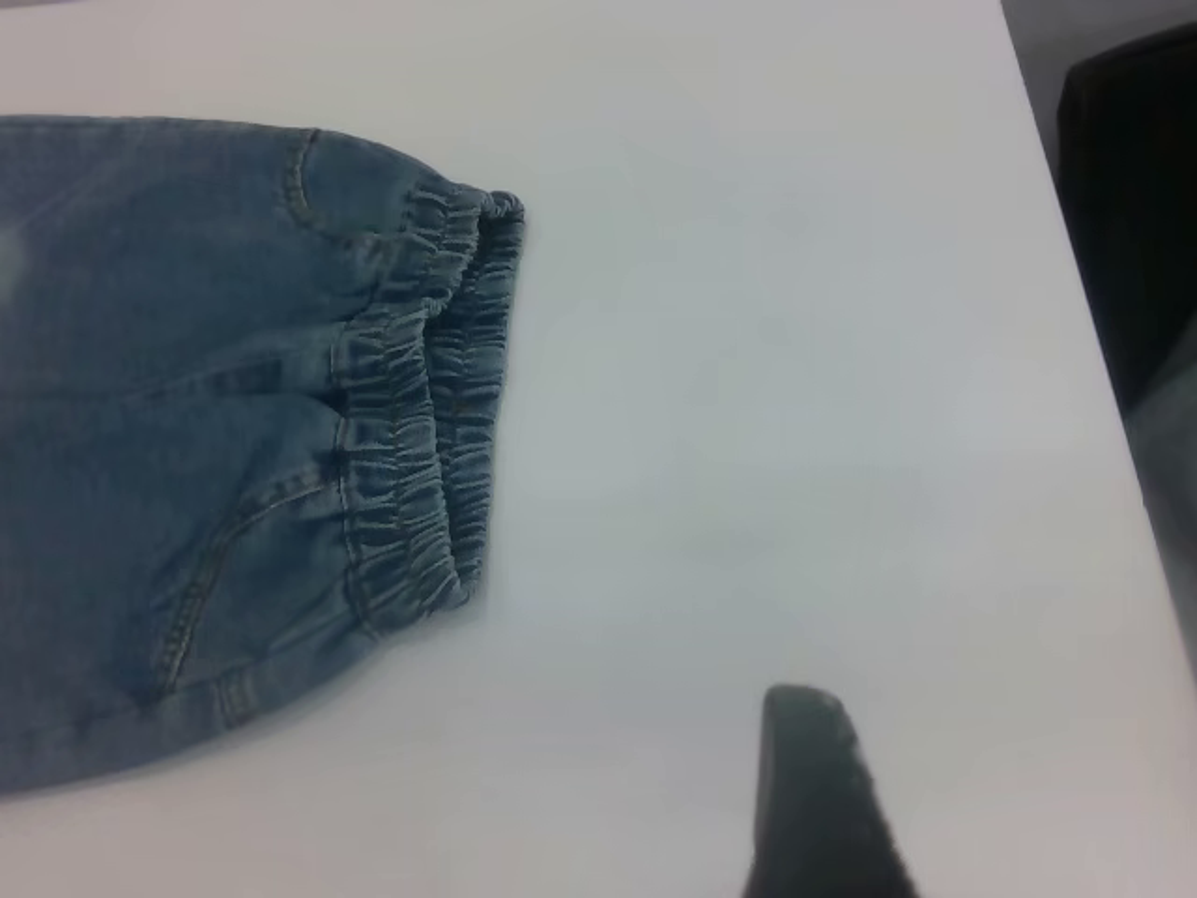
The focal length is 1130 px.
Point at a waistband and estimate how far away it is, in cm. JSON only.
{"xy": [421, 429], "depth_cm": 48.2}
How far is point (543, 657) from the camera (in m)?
0.447
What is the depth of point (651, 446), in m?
0.491
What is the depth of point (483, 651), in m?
0.450
